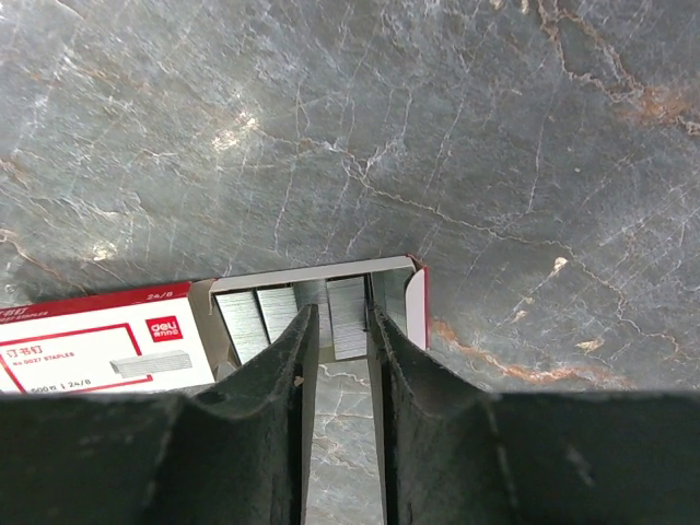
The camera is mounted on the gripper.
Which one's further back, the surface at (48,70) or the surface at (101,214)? the surface at (101,214)
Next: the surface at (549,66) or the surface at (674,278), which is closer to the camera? the surface at (549,66)
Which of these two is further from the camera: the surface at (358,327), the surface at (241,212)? the surface at (358,327)
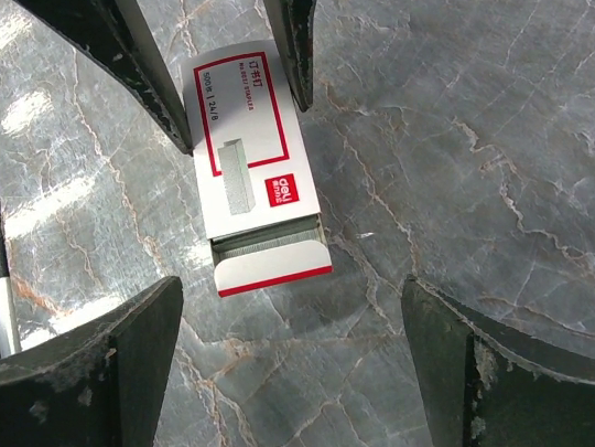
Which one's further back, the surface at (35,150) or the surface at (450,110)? the surface at (35,150)
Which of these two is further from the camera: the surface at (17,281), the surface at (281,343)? the surface at (17,281)
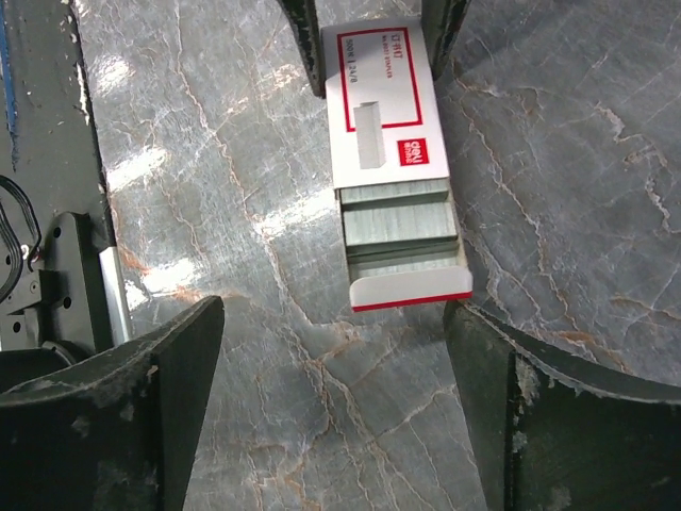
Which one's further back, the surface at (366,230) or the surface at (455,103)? the surface at (455,103)
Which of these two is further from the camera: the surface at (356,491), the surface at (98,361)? the surface at (356,491)
